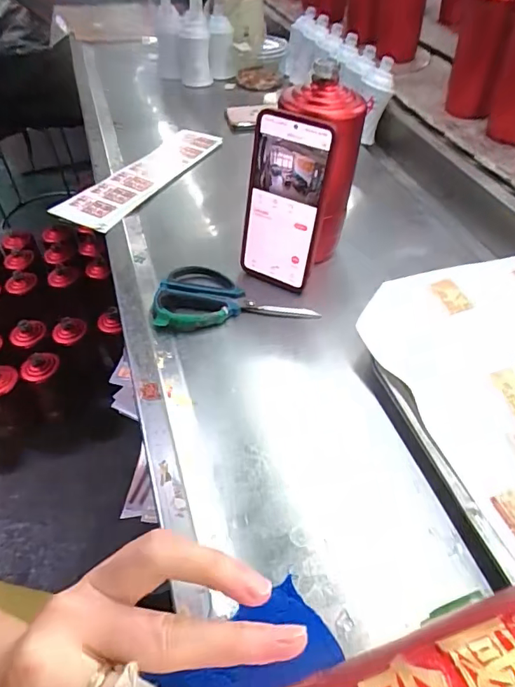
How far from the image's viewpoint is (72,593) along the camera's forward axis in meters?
0.209

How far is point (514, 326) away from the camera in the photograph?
46.4 cm

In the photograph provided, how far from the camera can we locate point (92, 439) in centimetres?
110.5

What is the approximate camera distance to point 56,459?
42.03 inches

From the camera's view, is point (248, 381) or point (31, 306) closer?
point (248, 381)

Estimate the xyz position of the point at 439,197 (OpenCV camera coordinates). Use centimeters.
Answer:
(27.2, -21.9, 72.4)

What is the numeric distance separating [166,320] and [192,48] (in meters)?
0.759

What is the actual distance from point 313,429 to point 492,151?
0.494 meters

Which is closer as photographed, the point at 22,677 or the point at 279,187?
the point at 22,677

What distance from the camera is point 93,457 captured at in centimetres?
109.0

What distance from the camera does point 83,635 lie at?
0.636ft

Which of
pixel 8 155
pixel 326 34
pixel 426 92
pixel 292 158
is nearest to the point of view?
pixel 292 158

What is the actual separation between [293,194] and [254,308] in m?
0.119

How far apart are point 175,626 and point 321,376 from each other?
0.368 metres

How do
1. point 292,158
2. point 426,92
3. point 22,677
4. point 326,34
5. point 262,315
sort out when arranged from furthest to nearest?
1. point 326,34
2. point 426,92
3. point 262,315
4. point 292,158
5. point 22,677

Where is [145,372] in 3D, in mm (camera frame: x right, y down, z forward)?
(-101, 26, 435)

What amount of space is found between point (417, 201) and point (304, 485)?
0.466 metres

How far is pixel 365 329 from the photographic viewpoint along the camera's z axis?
17.27 inches

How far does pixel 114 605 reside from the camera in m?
0.205

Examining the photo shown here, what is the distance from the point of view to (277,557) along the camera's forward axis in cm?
33.2

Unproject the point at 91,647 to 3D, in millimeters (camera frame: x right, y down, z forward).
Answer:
(-65, 120, 191)

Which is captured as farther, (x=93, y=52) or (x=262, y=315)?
(x=93, y=52)

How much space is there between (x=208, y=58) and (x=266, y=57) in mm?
120
